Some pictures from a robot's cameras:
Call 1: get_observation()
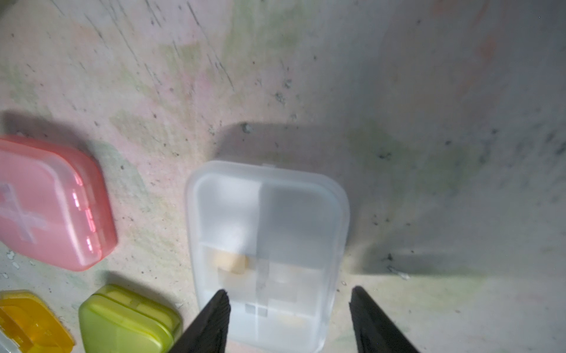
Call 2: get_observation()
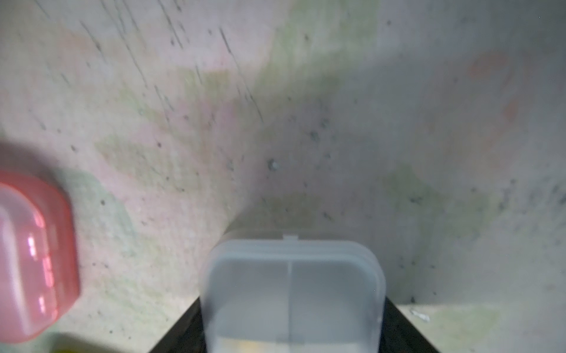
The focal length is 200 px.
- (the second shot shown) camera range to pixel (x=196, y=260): 3.8 in
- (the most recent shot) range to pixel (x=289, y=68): 2.9 in
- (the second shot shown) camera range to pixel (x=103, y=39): 2.9 in
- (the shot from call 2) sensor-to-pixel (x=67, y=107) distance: 3.2 in
